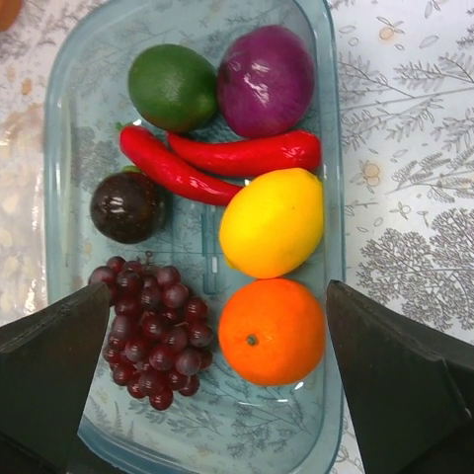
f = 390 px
Which way, right or left, would I slide the gripper in a photo edit to move it toward the red chili at column 142, row 147? Left
If the orange at column 272, row 326 were nudged slightly to the left in the image, would the gap between it and the red chili at column 142, row 147 in the photo shrink? Yes
Looking from the bottom of the picture upward, is the orange at column 272, row 326 seen earlier than the red chili at column 142, row 147? Yes
